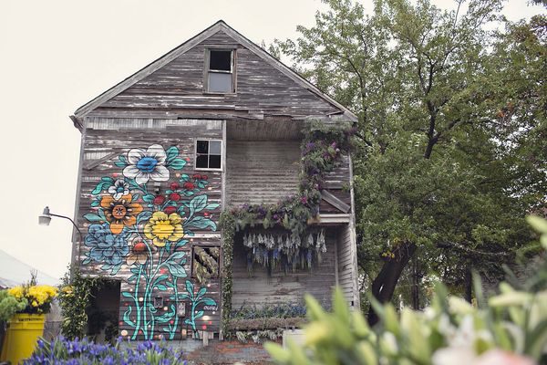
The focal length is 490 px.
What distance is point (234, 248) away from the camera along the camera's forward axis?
660 inches

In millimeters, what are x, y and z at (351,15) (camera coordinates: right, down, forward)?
(3207, -6883, 20234)

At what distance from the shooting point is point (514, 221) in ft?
52.9

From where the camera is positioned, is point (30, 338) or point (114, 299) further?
point (114, 299)

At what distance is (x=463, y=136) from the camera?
1831 centimetres

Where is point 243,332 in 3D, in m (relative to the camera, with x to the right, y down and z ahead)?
(-0.84, 4.27, 14.02)

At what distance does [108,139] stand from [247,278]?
20.9 feet

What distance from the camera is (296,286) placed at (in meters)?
16.5

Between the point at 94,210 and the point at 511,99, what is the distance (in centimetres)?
1359

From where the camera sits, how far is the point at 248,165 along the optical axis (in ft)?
56.9

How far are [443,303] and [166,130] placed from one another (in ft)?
48.4

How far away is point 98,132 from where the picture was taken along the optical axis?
1550 centimetres

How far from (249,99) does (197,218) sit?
4.33 metres

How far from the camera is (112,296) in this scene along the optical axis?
15.6 metres

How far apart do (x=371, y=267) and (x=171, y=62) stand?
11.3 metres

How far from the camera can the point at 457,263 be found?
18.7 m

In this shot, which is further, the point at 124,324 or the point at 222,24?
the point at 222,24

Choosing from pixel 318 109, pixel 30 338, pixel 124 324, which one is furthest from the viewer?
pixel 318 109

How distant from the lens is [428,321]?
1.52 meters

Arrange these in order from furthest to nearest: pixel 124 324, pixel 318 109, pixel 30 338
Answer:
pixel 318 109
pixel 124 324
pixel 30 338

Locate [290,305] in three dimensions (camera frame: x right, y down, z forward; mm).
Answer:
(549, 3993, 16016)

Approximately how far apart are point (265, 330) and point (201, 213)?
3.93 metres
